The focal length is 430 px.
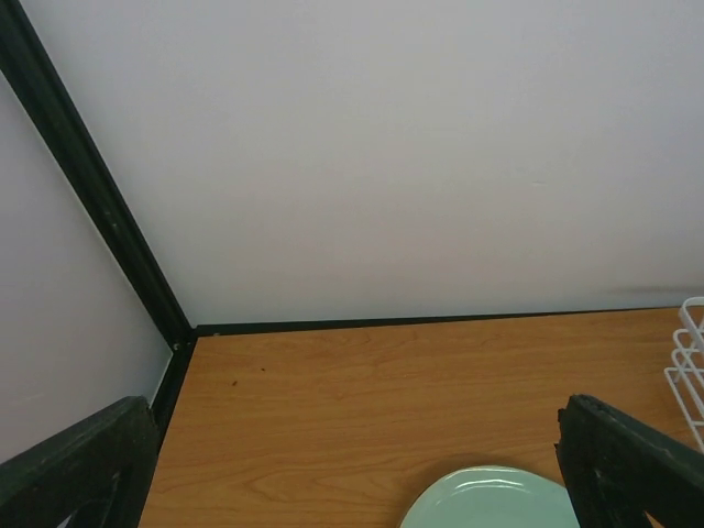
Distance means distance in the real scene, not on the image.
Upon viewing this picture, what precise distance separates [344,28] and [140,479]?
0.362m

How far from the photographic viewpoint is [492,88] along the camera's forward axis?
1.262ft

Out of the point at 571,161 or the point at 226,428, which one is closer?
the point at 571,161

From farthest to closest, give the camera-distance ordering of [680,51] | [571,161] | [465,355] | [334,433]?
[465,355]
[334,433]
[571,161]
[680,51]

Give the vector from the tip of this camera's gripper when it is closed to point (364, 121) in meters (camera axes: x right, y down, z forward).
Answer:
(0.014, -0.172, 0.316)

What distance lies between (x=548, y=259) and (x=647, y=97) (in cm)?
19.9

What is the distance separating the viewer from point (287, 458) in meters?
0.451

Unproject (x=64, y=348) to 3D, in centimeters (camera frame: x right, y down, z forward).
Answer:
(-28.5, 8.3, 42.7)

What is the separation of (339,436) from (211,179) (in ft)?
1.013

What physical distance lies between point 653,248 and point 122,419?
0.581 m

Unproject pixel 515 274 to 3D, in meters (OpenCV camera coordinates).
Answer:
(0.209, 0.011, 0.538)

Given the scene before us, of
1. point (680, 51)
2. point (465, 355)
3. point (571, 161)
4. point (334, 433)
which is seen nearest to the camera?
point (680, 51)

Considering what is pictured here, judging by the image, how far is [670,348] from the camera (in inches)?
19.66

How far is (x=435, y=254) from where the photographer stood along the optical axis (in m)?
0.521

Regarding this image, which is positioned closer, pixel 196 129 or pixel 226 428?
pixel 196 129

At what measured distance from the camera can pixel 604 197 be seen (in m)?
0.456

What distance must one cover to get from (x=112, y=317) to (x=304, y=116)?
32.6cm

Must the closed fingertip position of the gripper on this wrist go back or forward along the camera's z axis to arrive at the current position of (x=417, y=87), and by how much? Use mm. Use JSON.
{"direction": "forward", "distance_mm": 292}

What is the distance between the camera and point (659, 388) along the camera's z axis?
463mm

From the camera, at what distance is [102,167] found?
1.471ft

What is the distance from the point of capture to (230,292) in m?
0.582

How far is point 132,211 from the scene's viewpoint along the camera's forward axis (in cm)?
49.7

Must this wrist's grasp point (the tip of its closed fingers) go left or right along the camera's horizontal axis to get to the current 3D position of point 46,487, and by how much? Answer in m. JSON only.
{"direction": "left", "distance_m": 0.046}

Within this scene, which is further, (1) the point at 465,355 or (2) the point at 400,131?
(1) the point at 465,355

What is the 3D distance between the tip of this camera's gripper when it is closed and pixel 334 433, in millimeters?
400

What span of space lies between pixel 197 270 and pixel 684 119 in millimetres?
552

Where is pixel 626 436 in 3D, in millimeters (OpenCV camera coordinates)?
(47, 29, 71)
